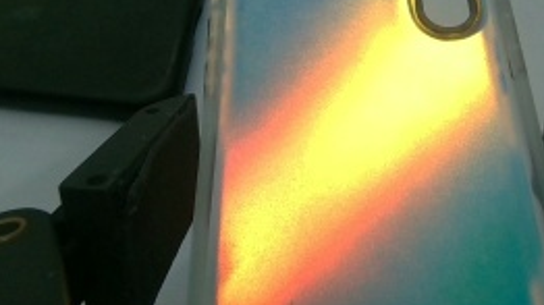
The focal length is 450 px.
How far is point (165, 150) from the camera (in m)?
0.079
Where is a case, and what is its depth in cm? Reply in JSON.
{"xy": [351, 156], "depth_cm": 8.9}
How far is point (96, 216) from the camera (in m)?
0.065
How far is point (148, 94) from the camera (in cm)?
14.5
